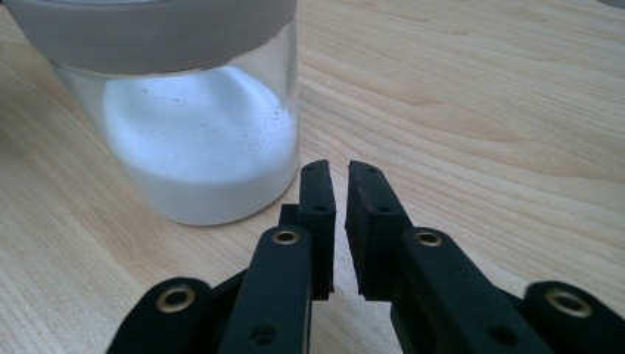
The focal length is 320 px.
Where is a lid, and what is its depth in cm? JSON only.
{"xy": [133, 37], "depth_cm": 7.0}
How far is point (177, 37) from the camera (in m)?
0.072
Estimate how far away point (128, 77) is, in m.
0.078
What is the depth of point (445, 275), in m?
0.059
